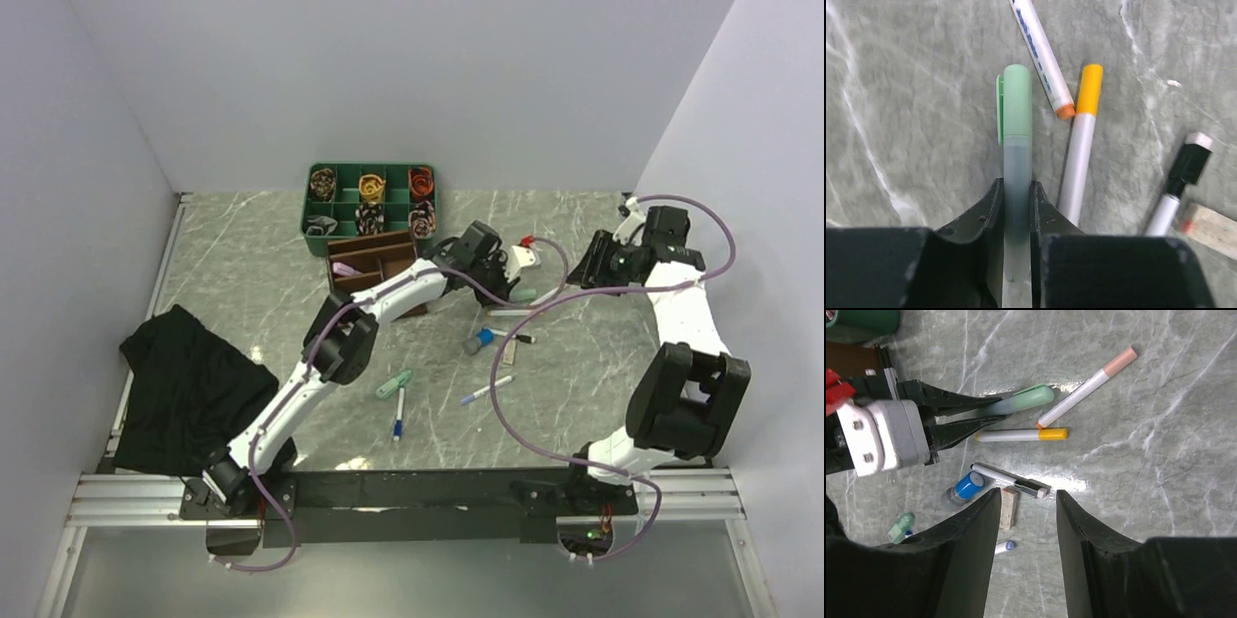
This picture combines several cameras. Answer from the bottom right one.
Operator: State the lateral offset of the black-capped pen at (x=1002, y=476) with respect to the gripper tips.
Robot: 3.9 centimeters to the left
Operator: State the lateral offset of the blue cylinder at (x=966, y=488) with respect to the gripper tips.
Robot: 8.8 centimeters to the left
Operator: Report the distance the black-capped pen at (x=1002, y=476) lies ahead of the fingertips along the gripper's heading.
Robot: 11.4 centimeters
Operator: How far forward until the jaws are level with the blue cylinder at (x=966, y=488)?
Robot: 10.4 centimeters
